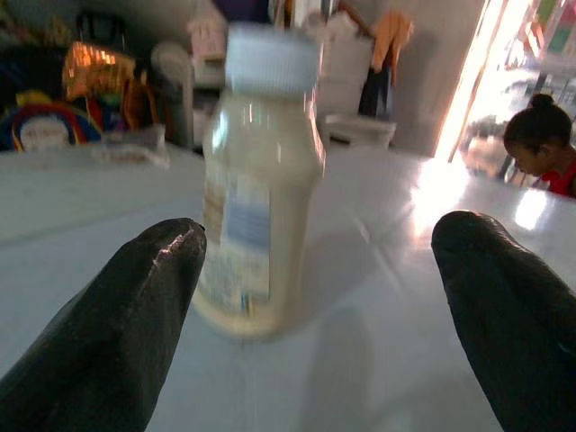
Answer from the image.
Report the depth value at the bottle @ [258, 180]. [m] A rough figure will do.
0.16 meters
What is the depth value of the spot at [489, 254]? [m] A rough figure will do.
0.08 meters
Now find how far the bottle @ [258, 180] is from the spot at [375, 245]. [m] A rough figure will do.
0.19 meters
